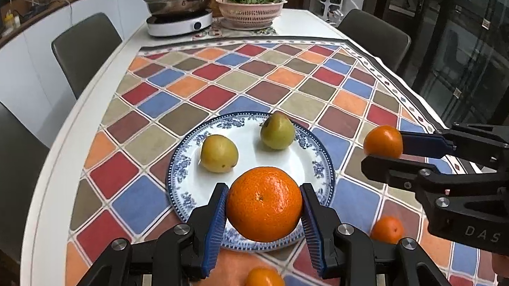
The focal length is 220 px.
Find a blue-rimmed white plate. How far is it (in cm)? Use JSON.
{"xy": [306, 160], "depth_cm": 29.8}
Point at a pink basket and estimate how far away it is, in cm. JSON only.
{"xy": [243, 15], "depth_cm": 63.0}
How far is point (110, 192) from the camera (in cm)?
23.9
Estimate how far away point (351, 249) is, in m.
0.065
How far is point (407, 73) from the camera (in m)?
1.386
